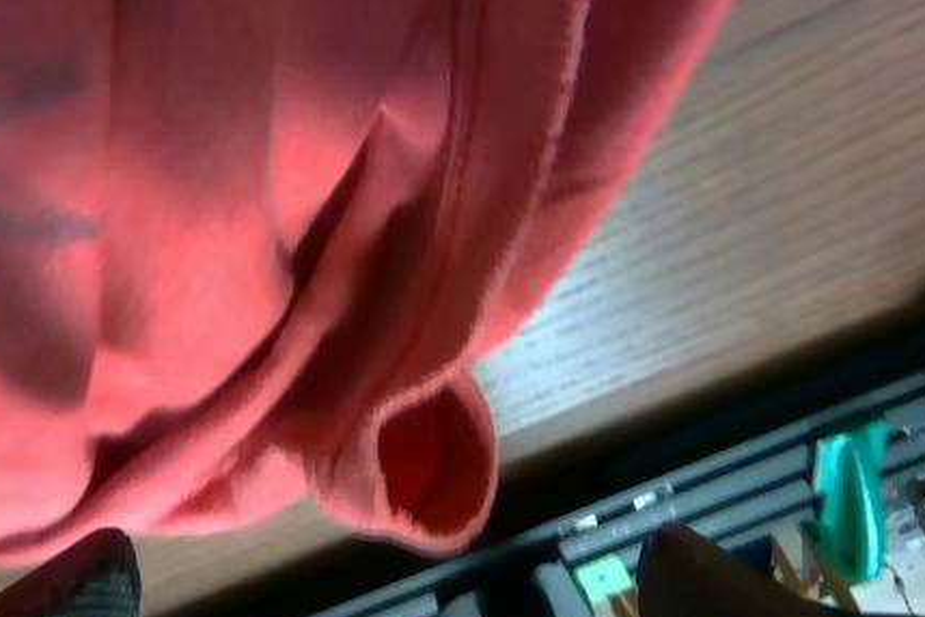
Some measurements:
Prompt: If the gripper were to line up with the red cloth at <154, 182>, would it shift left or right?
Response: left

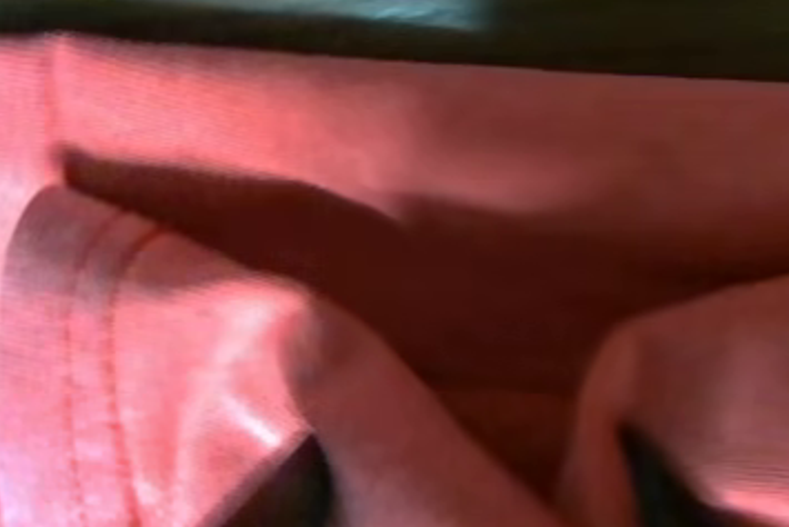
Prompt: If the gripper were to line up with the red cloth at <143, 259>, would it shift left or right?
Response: left

